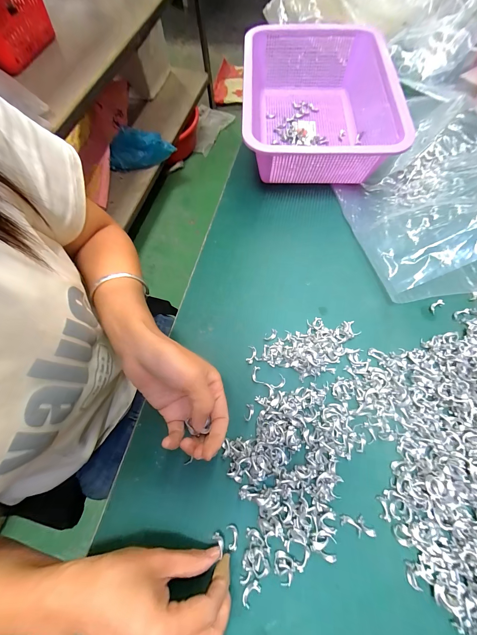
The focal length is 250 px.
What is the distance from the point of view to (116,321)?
24.6 centimetres

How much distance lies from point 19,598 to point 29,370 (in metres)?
0.17

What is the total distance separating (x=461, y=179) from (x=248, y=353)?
0.36m

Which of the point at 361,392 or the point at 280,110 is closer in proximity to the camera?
the point at 361,392

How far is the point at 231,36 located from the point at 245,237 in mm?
1976

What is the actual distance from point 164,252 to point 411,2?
1.06m

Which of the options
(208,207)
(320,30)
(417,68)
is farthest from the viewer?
(208,207)

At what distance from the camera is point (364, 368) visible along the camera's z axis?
29.2 centimetres

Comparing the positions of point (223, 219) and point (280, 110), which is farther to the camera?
point (280, 110)

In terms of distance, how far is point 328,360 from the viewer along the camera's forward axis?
11.63 inches

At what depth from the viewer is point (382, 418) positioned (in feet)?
0.89

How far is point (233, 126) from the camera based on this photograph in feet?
4.62

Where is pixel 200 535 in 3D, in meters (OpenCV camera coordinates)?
(-0.036, 0.208, 0.241)

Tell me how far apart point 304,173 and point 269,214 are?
0.08m

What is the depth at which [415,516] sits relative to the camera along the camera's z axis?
0.24 m

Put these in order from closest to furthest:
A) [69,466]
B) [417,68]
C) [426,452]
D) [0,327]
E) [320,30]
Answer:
[0,327], [426,452], [69,466], [320,30], [417,68]

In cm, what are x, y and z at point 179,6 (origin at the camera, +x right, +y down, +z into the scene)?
(-39.8, -212.3, 171.5)

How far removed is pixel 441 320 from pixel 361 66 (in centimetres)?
42.2

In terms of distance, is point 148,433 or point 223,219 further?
point 223,219

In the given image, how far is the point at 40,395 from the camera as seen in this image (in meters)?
0.20

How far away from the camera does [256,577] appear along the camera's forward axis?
0.747 feet

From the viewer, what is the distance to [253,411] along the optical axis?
0.916ft

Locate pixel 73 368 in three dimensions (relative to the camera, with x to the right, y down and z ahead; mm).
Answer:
(-148, 45, 225)
